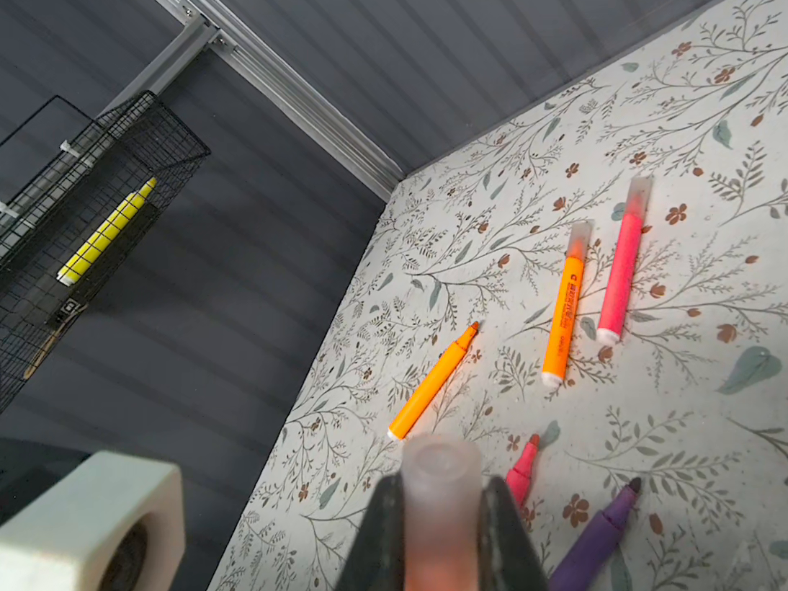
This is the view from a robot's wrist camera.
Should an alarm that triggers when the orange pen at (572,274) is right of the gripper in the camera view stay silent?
no

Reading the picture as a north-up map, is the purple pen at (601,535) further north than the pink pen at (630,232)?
no

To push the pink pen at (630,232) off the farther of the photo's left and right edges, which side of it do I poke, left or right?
right

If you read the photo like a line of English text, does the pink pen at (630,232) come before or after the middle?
after

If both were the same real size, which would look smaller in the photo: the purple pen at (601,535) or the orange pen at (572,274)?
the orange pen

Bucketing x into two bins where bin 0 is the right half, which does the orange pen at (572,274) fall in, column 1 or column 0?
column 0

